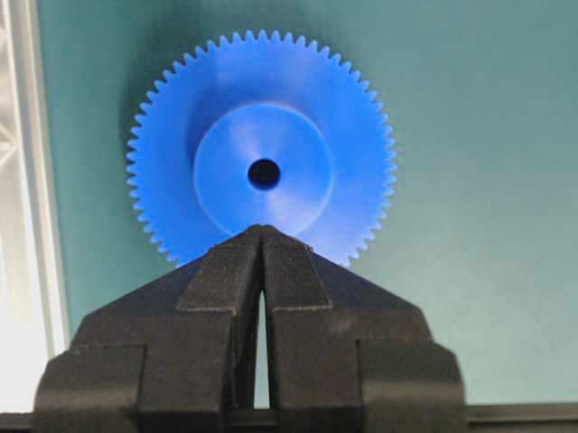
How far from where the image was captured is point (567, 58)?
230 mm

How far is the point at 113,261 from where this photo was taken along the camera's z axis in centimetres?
23.8

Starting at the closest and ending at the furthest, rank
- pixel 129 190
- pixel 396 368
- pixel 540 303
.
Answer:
pixel 396 368
pixel 129 190
pixel 540 303

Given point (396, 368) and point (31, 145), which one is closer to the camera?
point (396, 368)

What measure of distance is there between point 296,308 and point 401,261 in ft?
0.51

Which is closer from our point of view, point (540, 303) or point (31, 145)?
point (31, 145)

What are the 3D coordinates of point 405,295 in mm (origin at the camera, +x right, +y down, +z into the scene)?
(55, 36, 249)

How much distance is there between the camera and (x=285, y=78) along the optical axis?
0.21m

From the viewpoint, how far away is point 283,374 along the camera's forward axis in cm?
8.7

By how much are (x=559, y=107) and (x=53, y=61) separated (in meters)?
0.20

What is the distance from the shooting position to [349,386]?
8.3 centimetres

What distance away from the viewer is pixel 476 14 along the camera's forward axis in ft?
0.74

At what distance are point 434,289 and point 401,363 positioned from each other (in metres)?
0.17

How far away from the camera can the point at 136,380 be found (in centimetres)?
8.5

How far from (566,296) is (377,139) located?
0.12 m

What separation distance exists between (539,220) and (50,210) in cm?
20.2

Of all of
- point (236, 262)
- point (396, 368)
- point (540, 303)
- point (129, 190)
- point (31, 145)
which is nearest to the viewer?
point (396, 368)

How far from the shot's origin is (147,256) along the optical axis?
0.24m

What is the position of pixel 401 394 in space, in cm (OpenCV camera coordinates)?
(1.6, 2.4, 7.5)

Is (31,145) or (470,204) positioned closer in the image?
(31,145)

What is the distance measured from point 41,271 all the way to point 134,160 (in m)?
0.05

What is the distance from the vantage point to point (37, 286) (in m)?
0.21

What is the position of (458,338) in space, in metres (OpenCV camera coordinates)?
(0.080, 0.056, 0.255)
